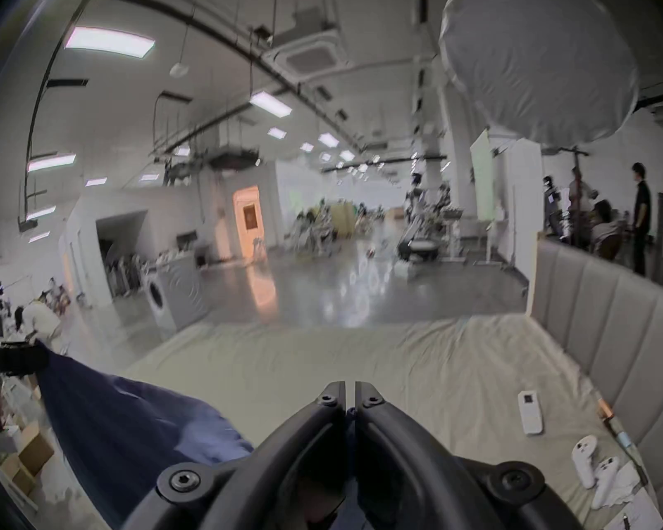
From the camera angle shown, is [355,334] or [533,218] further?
[533,218]

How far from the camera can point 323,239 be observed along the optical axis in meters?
6.968

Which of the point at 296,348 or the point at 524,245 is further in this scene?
the point at 524,245

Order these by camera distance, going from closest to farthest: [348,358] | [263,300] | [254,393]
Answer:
1. [254,393]
2. [348,358]
3. [263,300]

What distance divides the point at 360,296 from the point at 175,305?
7.349ft

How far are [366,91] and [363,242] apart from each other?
15.796 feet

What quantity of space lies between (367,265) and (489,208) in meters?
2.326

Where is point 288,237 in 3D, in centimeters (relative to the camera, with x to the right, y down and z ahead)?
(-135.0, -85.1, 724.7)

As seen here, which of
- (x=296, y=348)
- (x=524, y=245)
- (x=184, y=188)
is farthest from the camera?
(x=184, y=188)

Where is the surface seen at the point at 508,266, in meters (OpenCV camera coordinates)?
(2.582, -0.024, 2.789)

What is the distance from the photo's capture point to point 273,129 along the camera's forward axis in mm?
6904

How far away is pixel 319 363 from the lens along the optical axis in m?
0.818

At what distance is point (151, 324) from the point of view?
2.765 metres

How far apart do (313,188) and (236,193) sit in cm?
262.2

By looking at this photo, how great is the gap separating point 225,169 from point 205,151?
0.906 metres

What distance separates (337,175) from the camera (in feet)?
23.998

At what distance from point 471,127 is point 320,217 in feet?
16.121

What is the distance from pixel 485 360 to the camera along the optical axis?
0.625m

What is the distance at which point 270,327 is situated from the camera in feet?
3.839

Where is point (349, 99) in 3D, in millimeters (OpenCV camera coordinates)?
(466, -5392, 6416)

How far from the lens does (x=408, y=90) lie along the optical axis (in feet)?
18.388

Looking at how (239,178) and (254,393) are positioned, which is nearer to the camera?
(254,393)

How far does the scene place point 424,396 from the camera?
56.0 centimetres
